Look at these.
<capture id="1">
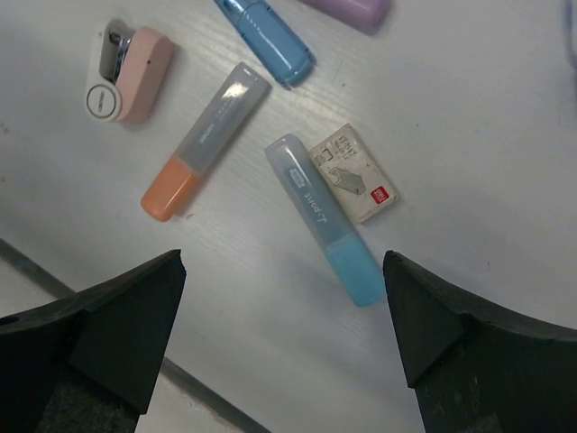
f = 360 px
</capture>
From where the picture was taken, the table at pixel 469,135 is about 208 mm away.
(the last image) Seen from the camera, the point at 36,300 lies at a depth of 280 mm.
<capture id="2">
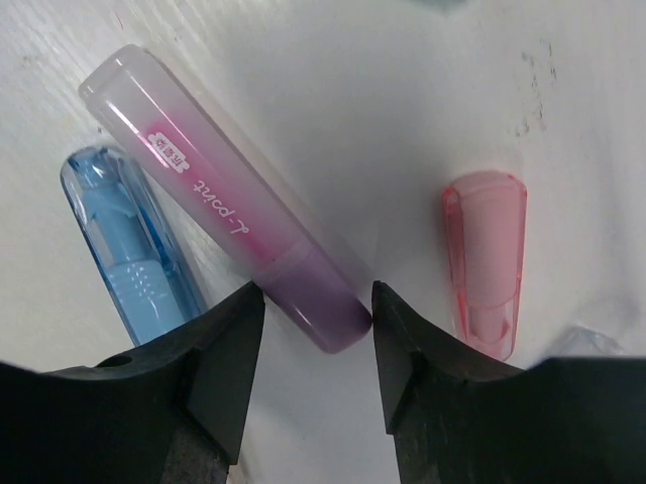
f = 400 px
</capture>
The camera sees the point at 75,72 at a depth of 112 mm.
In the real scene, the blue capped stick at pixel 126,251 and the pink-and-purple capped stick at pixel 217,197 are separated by 36 mm, point to point.
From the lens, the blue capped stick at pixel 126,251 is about 126 mm away.
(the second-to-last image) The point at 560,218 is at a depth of 205 mm.
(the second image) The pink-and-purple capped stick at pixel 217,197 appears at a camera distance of 118 mm.
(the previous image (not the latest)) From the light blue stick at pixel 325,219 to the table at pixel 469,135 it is 98 mm.
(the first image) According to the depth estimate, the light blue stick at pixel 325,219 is 217 mm from the camera.
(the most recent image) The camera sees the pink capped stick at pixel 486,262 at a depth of 139 mm.
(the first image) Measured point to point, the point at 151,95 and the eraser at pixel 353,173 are 143 mm apart.
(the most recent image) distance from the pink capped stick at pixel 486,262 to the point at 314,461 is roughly 140 mm
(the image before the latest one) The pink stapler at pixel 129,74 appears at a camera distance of 218 mm.
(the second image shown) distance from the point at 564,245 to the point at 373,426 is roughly 121 mm
